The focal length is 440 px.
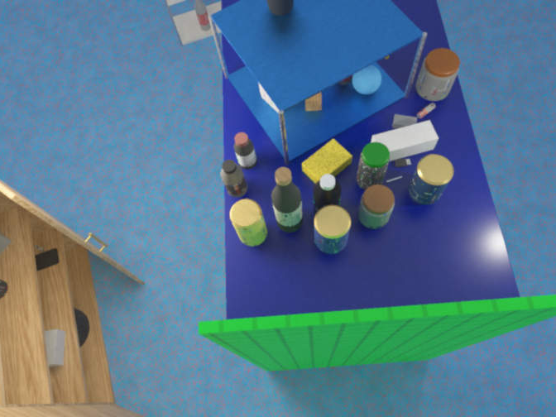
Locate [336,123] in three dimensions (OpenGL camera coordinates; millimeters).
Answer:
(147, 213, -1116)

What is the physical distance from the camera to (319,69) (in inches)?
36.50

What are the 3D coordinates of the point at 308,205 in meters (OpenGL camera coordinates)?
(0.071, 0.007, -1.040)

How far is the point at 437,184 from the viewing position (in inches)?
36.19

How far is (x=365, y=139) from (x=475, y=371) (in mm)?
1144

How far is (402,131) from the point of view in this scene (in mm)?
1041

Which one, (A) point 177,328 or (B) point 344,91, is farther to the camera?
(A) point 177,328

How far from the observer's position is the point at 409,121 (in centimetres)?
108.9

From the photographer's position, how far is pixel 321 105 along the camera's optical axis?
1.12m

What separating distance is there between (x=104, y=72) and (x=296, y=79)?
1888 mm

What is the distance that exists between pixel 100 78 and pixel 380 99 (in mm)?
1850

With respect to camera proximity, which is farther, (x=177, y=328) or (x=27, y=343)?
(x=177, y=328)

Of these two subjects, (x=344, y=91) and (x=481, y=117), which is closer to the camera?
(x=344, y=91)

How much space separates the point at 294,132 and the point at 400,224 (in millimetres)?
347

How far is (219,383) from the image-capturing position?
1767 mm

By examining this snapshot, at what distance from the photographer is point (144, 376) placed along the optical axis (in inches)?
70.83

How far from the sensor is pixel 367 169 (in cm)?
95.0
